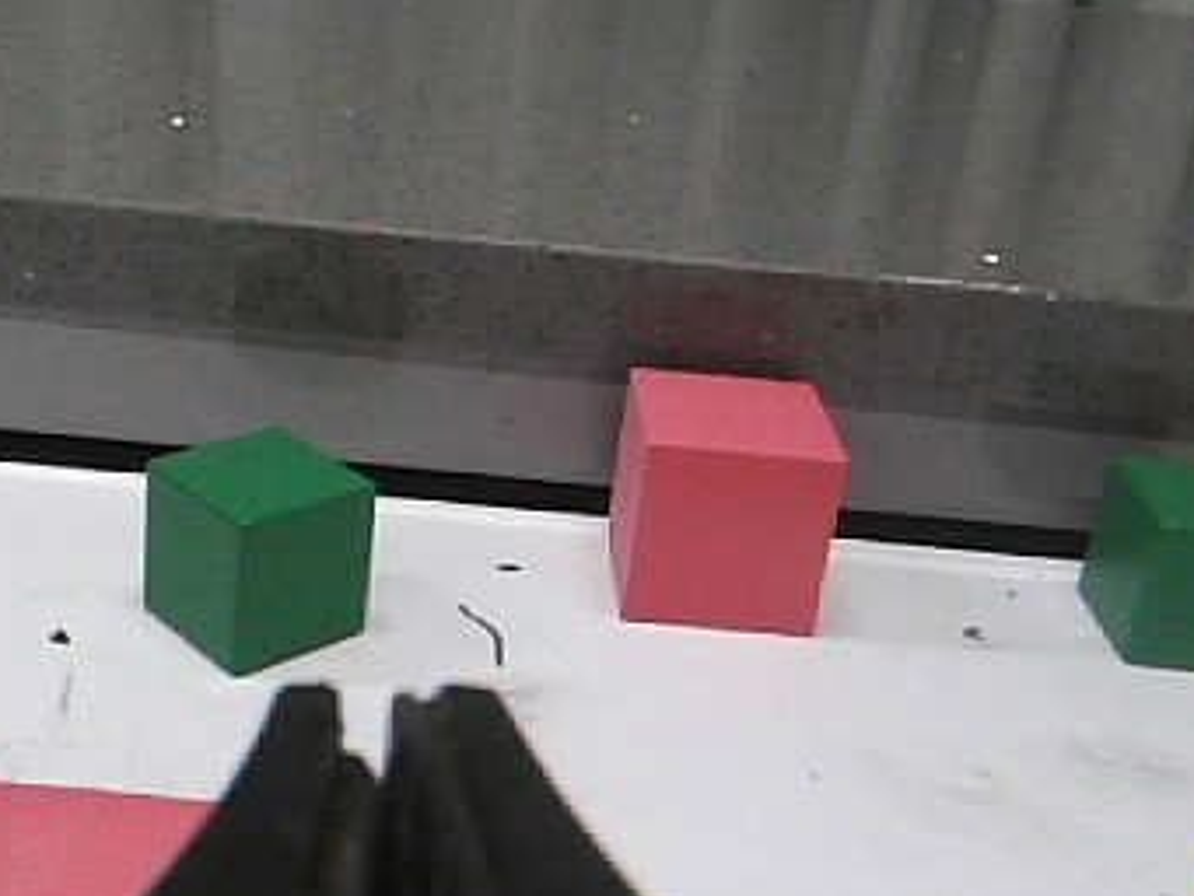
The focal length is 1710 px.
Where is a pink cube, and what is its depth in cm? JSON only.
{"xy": [733, 463], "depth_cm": 50.4}
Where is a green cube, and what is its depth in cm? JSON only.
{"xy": [257, 523], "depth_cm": 46.3}
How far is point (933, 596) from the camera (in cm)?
55.9
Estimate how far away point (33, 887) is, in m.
0.304
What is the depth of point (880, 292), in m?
0.555
